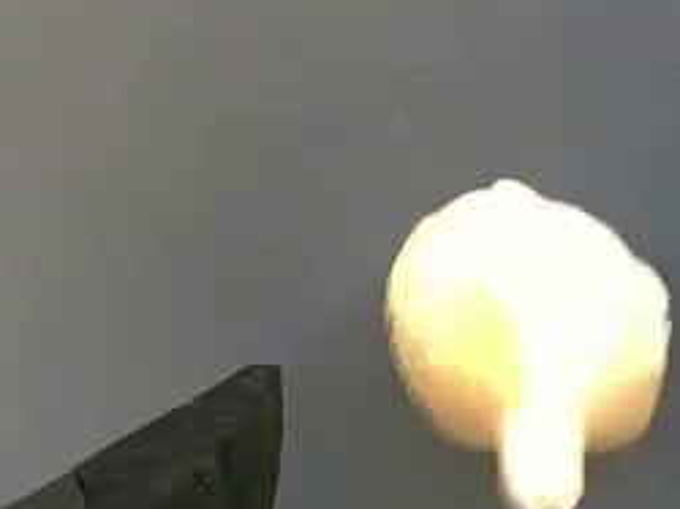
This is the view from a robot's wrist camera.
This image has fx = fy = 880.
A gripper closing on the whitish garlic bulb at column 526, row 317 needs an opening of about 1.4 in.
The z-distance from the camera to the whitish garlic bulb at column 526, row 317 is 3.8 in.
